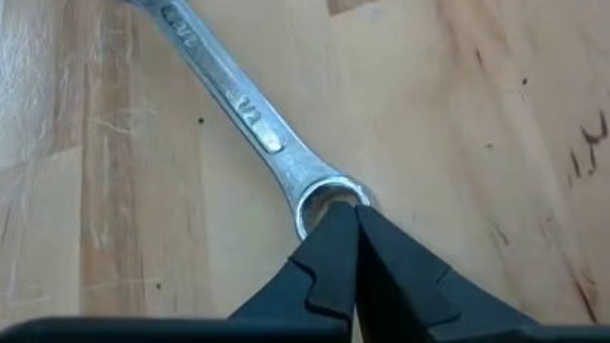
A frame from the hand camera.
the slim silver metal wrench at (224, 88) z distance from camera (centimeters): 13
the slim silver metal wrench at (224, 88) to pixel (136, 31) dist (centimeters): 4
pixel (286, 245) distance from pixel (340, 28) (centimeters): 6
